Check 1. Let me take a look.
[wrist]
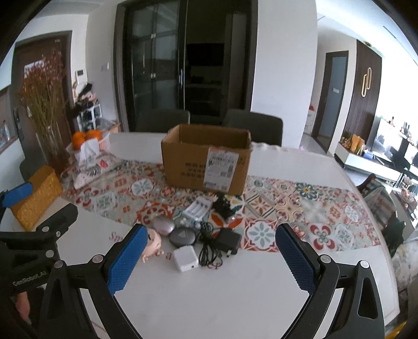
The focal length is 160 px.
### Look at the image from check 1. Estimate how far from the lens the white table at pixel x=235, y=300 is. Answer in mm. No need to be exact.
241 mm

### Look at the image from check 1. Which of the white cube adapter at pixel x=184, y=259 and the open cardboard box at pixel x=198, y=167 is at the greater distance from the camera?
the open cardboard box

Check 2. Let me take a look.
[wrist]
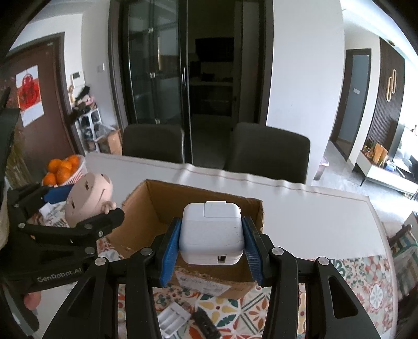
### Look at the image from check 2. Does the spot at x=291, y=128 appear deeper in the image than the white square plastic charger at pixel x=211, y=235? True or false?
true

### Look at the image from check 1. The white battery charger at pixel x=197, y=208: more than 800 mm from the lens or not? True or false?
false

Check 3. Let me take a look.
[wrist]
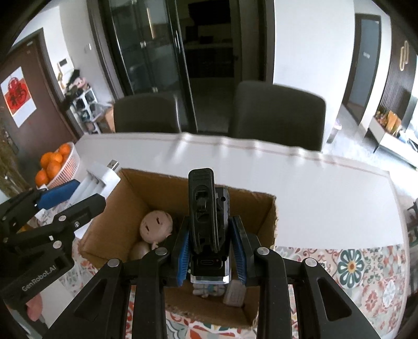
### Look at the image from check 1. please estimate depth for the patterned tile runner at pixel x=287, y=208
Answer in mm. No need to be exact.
432 mm

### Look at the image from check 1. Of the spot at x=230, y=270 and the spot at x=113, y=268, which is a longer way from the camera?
the spot at x=230, y=270

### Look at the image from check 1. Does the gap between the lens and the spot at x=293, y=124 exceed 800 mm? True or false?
true

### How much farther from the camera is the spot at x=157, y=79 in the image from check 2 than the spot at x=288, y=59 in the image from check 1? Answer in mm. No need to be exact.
247 mm

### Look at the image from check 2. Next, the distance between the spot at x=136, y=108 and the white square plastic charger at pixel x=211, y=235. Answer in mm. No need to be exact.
1877 mm

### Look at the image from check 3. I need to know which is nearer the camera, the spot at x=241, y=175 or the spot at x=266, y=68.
the spot at x=241, y=175

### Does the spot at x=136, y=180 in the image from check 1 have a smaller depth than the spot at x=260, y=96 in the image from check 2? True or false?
true

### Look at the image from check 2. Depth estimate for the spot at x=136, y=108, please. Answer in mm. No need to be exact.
1546 mm

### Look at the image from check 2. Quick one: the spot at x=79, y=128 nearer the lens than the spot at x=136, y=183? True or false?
false

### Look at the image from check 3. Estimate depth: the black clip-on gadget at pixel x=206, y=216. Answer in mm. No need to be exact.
92 mm

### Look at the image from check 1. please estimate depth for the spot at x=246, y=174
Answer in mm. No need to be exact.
411 mm

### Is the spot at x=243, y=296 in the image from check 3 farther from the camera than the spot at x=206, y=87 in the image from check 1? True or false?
false

